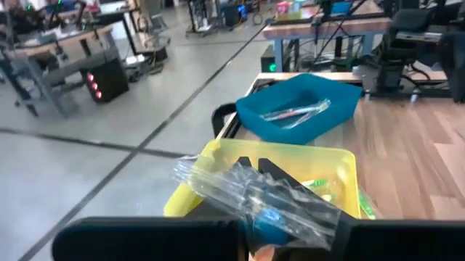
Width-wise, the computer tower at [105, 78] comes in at 0.5 m.
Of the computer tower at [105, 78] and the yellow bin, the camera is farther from the computer tower.
